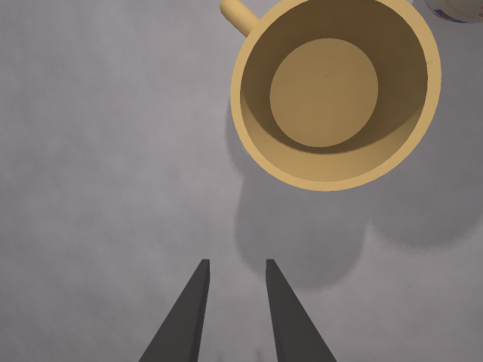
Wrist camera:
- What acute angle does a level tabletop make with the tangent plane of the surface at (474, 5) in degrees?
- 87°
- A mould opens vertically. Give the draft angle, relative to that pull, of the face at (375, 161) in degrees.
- 1°
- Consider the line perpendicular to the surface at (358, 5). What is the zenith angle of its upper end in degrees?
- 88°
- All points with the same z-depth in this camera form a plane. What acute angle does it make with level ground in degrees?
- 22°
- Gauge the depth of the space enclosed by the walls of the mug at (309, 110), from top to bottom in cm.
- 7 cm
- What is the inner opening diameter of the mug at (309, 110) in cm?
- 8 cm
